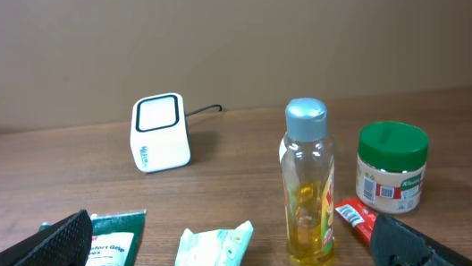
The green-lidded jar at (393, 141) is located 258 millimetres from the end effector's fingertips.
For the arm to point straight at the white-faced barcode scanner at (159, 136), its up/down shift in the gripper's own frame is 136 millimetres down.
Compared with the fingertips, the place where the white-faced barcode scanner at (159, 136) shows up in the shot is higher.
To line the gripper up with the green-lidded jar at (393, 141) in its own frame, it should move 164 millimetres right and 69 millimetres down.
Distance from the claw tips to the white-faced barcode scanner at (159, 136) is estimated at 369 millimetres.
